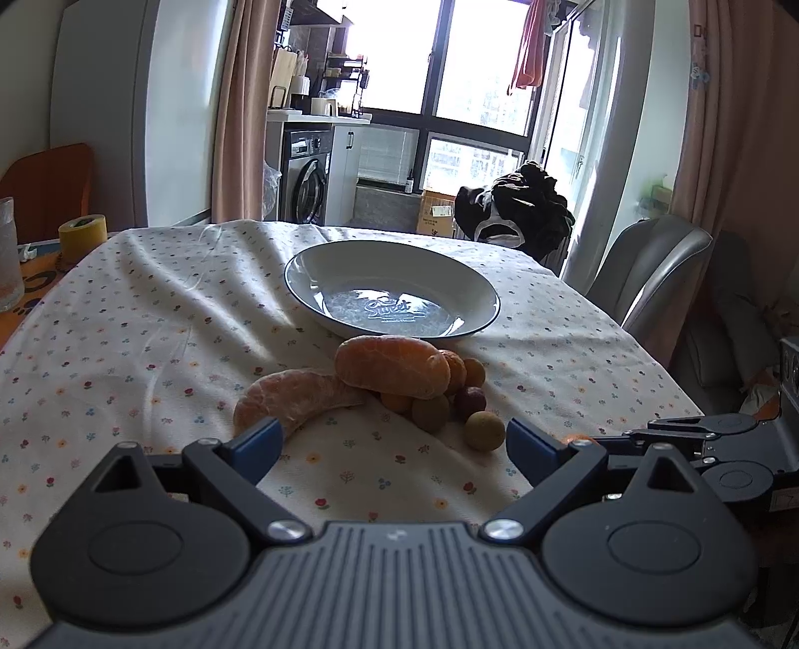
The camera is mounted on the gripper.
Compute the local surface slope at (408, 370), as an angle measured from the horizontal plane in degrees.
56
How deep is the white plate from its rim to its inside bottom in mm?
32
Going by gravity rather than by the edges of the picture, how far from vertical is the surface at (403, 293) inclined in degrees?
86
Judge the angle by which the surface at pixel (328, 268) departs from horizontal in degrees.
34
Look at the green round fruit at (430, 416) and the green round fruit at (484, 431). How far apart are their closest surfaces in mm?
13
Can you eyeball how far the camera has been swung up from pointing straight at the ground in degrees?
59
